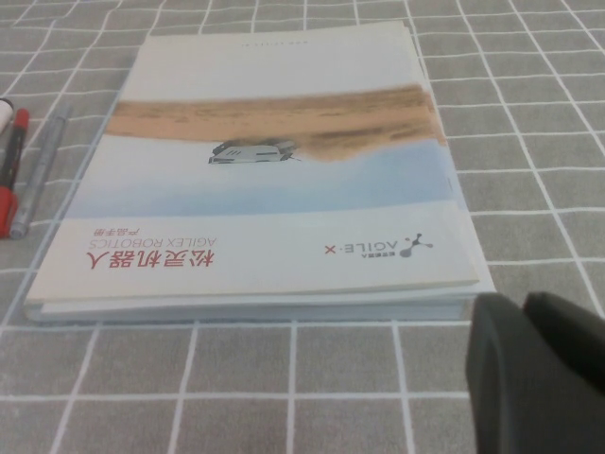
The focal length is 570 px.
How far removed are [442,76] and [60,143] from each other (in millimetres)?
289

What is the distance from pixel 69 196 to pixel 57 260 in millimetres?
80

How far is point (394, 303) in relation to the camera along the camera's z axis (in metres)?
0.266

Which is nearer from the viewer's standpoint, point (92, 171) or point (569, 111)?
point (92, 171)

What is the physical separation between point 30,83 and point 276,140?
244mm

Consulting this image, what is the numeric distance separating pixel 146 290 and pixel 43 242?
0.095 meters

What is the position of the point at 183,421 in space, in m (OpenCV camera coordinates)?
(-0.047, 0.080, 0.243)

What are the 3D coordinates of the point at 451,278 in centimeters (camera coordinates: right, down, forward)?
(7.2, 2.1, 26.5)

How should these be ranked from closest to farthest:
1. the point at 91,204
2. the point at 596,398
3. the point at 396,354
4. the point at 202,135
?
the point at 596,398
the point at 396,354
the point at 91,204
the point at 202,135

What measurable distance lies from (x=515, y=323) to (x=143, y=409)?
7.55 inches

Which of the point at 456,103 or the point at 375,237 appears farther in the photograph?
the point at 456,103

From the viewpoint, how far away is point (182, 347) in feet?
0.887

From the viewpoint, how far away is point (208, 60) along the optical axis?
0.447 meters

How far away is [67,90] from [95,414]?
0.305m

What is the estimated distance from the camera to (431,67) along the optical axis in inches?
18.05

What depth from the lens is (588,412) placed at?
7.1 centimetres

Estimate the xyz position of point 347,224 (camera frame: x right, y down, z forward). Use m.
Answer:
(0.027, -0.005, 0.299)

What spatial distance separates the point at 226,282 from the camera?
27.5cm

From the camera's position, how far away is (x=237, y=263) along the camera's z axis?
0.284m

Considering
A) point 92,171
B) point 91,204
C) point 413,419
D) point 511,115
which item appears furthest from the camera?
point 511,115

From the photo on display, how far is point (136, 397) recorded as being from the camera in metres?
0.252

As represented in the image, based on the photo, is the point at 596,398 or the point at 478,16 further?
the point at 478,16

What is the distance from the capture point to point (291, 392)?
0.821ft
